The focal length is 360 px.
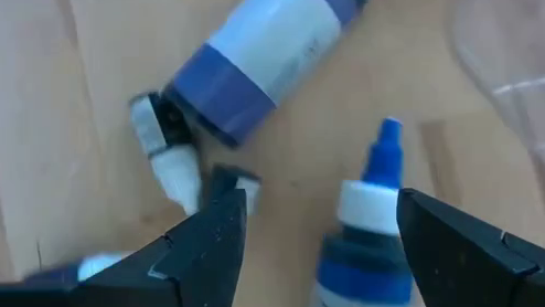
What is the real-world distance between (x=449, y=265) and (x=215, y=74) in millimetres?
94

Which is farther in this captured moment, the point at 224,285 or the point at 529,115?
the point at 529,115

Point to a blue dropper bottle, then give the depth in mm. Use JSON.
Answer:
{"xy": [359, 249], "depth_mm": 128}

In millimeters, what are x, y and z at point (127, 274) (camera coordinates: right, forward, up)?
(-24, 61, -20)

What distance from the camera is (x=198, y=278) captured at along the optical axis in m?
0.068

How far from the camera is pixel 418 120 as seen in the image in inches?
5.67

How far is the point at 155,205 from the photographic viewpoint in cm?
15.1

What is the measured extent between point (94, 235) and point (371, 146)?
0.392 feet

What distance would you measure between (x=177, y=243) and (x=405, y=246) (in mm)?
62

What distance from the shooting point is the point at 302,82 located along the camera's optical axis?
0.485 feet

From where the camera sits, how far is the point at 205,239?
0.243 feet

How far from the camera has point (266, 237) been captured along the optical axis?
0.482 feet

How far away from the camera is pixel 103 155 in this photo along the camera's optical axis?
153mm

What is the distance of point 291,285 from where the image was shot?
0.146m

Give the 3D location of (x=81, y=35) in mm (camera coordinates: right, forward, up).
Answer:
(-80, 155, 50)

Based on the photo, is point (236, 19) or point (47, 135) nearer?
point (236, 19)

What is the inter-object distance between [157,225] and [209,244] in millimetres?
85

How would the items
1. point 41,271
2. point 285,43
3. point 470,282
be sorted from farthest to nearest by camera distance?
point 41,271, point 285,43, point 470,282
